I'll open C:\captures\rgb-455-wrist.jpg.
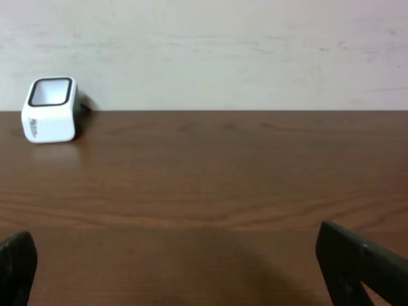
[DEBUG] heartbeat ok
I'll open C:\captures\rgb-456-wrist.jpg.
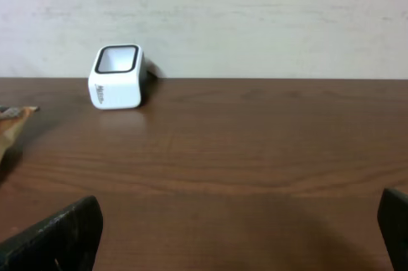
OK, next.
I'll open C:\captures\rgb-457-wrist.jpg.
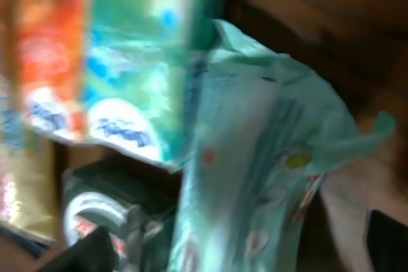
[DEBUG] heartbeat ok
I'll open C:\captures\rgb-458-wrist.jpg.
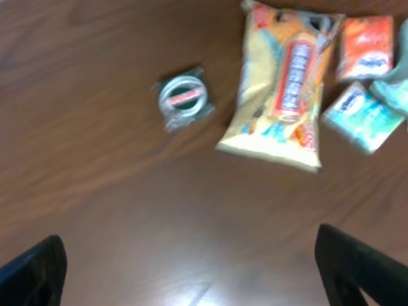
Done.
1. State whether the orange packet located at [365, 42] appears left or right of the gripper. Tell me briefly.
Right, I think.
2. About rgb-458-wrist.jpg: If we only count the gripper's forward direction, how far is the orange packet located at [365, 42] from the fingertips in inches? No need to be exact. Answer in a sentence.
It's 12 in.
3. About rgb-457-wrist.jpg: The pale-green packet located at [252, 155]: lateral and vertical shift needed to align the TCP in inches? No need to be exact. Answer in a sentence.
Adjust 0 in right and 1 in up.
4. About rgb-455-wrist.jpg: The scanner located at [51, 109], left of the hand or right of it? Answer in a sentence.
That's left.
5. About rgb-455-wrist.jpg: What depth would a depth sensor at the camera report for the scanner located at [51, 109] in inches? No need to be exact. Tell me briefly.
Roughly 18 in.
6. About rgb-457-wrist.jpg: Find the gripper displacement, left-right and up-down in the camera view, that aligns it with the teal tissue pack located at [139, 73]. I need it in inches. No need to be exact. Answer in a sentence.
Move 1 in left and 2 in up to align with the teal tissue pack located at [139, 73].
